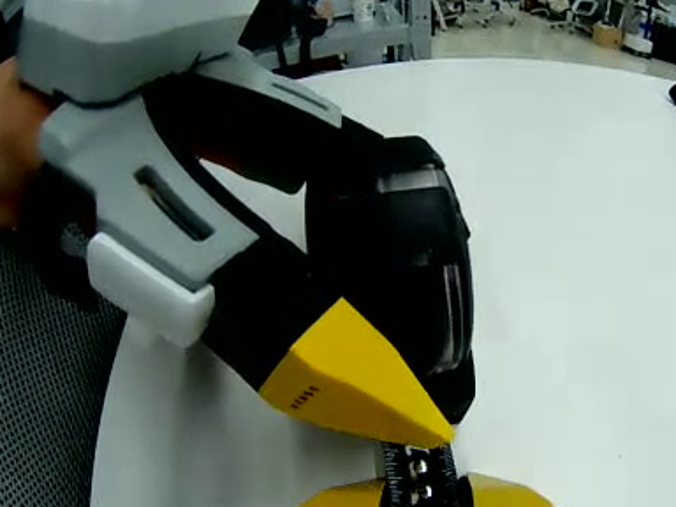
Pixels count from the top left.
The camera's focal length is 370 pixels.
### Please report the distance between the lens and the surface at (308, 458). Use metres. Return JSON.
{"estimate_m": 0.126}

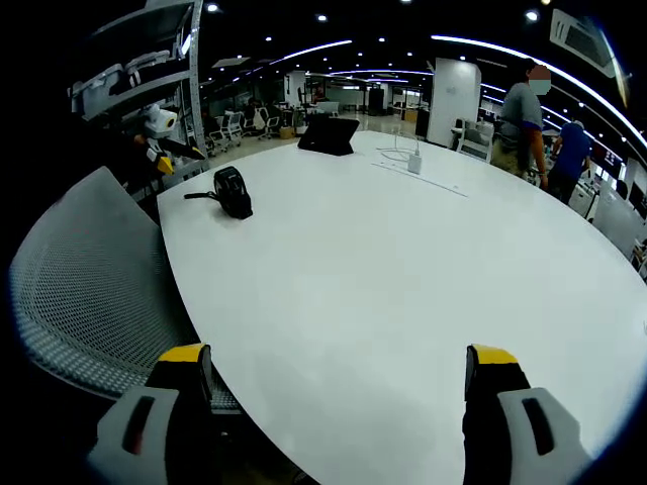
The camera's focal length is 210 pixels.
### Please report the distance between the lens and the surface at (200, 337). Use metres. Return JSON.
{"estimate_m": 0.190}

